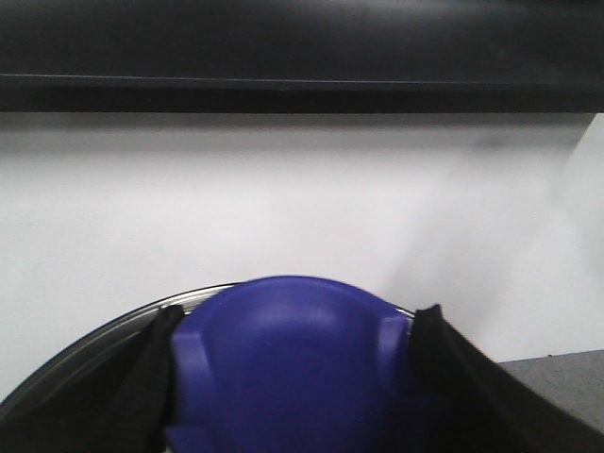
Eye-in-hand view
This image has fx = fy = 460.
depth check: the rounded blue knob at x=293, y=369 beyond the spot at pixel x=467, y=69? (yes/no) No.
If I'm looking through this camera, how far away is the spot at pixel x=265, y=137, in metres? Number only. 0.370
farther from camera: the spot at pixel x=207, y=328 or the spot at pixel x=431, y=168? spot at pixel x=431, y=168
The spot at pixel x=153, y=48 — depth, in metres? Number only. 0.279
